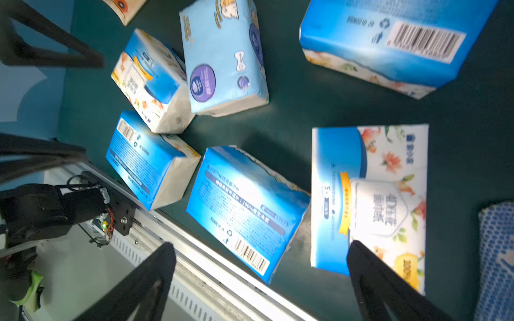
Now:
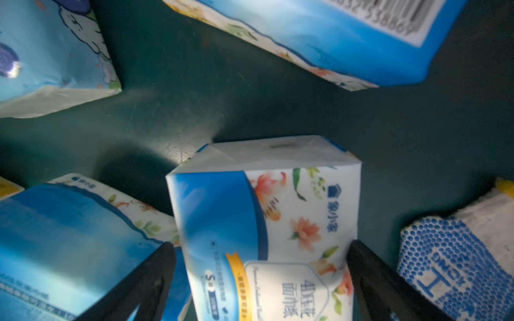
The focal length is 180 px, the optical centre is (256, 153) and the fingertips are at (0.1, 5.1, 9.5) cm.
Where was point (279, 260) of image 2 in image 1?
[373, 178]
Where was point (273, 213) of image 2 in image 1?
[371, 148]
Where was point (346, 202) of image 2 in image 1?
[418, 145]
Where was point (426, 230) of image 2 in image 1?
[505, 213]
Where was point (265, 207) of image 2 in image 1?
[367, 144]
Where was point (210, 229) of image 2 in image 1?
[332, 156]
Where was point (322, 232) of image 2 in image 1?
[402, 163]
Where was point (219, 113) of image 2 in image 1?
[323, 115]
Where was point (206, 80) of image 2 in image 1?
[317, 97]
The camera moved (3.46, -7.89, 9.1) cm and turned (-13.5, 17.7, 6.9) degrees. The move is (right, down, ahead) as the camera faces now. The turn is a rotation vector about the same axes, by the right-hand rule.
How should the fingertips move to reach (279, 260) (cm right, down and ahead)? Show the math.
In image 1: (373, 178)
Lens distortion: small
Corrected for the turn = (373, 178) rotated by (13.5, -17.7, -6.9) degrees = (305, 125)
Shift in y = 125 - 260 = -135 px
Pixels from centre = 125 - 153 = -28 px
Depth = (focal length · move down - pixels from centre · move ahead) / shift = (180 · (-7.89) - (-28) · 9.1) / (-135) = (-1420.2 - (-254.8)) / (-135) = -1165.4 / (-135) = 8.6 cm
Right of the camera ≈ 1.1 cm
Down from the camera ≈ 4.8 cm
Offset = (right, down, depth) - fingertips = (1.1, 4.8, 8.6) - (0.1, 5.1, 9.5) = (1.0, -0.3, -0.9) cm
Would closing now pinch that exact spot? yes
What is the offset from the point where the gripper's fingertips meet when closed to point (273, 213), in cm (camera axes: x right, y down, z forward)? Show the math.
In image 1: (371, 148)
Lens distortion: small
Corrected for the turn = (371, 148) rotated by (13.5, -17.7, -6.9) degrees = (303, 98)
Shift in y = 98 - 213 = -115 px
Pixels from centre = 98 - 153 = -55 px
Depth = (focal length · move down - pixels from centre · move ahead) / shift = (180 · (-7.89) - (-55) · 9.1) / (-115) = (-1420.2 - (-500.5)) / (-115) = -919.7 / (-115) = 8.0 cm
Right of the camera ≈ 0.7 cm
Down from the camera ≈ 2.5 cm
Offset = (right, down, depth) - fingertips = (0.7, 2.5, 8.0) - (0.1, 5.1, 9.5) = (0.6, -2.6, -1.5) cm
Would closing now pinch that exact spot? no
